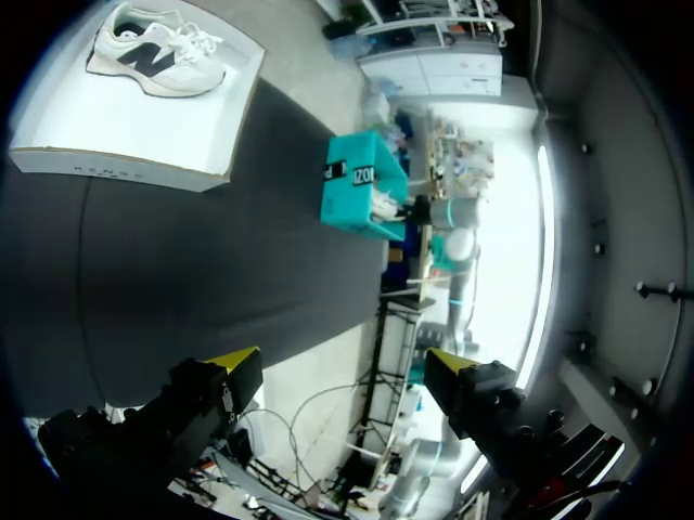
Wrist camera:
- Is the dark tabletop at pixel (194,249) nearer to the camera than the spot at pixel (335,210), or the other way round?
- The dark tabletop at pixel (194,249) is nearer the lens.
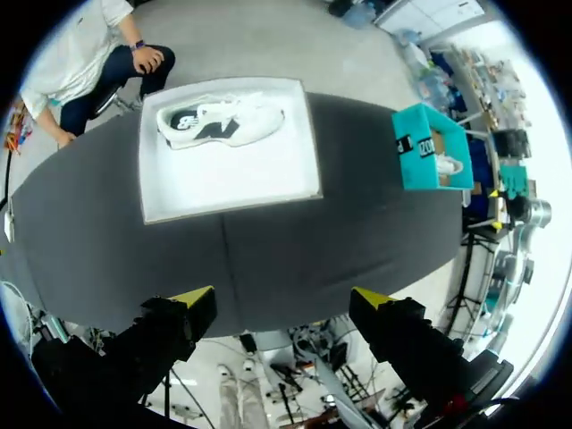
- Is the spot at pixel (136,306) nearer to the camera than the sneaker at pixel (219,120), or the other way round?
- The sneaker at pixel (219,120) is nearer the lens.
